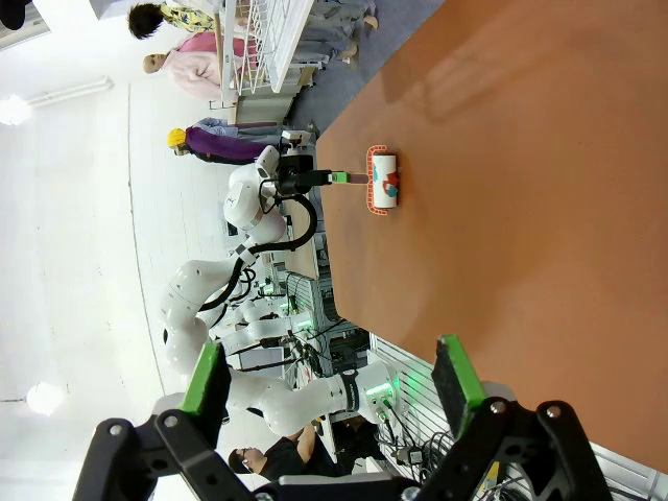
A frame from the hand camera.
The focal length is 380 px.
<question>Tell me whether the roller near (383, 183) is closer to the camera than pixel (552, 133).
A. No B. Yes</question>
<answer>A.</answer>
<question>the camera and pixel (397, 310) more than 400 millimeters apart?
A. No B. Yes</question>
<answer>B.</answer>
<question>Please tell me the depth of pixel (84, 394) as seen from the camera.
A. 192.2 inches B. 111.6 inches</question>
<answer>B.</answer>
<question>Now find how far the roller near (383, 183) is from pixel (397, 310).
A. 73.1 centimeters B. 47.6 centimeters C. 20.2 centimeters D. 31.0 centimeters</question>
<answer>D.</answer>
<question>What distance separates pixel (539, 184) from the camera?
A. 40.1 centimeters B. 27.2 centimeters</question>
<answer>A.</answer>
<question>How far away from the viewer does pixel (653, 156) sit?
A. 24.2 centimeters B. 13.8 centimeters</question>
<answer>A.</answer>
